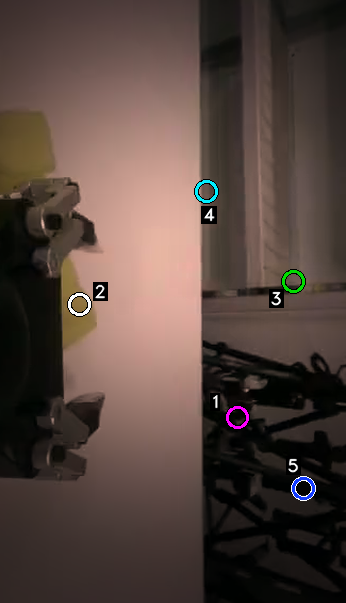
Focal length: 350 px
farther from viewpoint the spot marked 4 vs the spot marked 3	the spot marked 4
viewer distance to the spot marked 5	90 centimetres
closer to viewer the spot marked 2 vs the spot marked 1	the spot marked 2
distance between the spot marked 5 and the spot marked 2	92 centimetres
